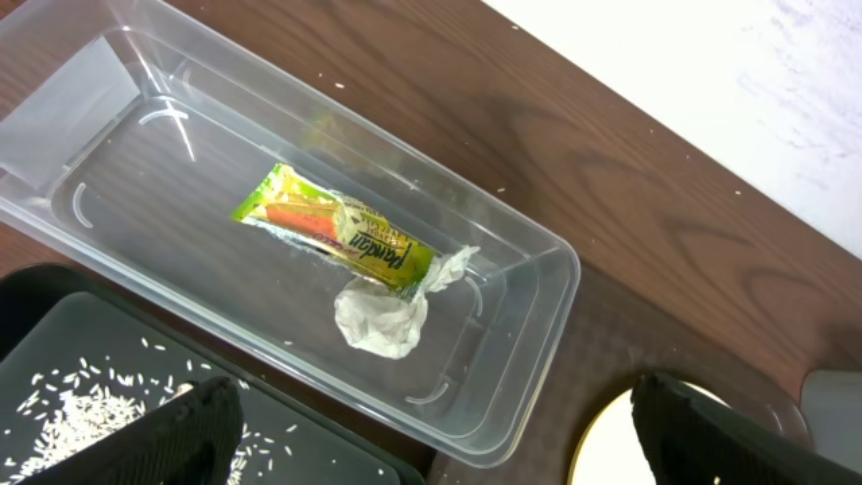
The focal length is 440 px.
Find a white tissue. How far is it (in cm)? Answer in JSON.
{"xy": [381, 321], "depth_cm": 28.5}
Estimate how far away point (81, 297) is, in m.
0.27
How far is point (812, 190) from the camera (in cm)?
43.4
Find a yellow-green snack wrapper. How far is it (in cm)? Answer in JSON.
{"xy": [327, 221], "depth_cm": 30.0}
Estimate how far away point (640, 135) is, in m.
0.44
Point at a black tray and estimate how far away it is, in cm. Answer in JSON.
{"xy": [70, 322], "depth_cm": 26.5}
